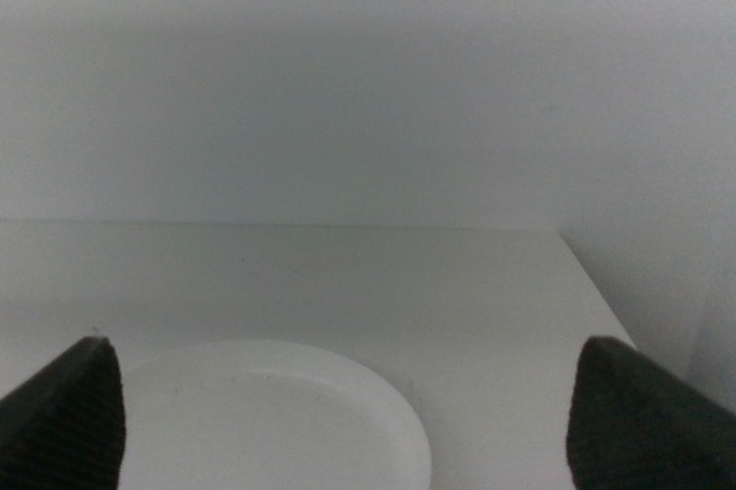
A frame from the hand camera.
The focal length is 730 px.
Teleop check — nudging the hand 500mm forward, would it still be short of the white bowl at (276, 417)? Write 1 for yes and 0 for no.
0
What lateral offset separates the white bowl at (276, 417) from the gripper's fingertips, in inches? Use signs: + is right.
-1
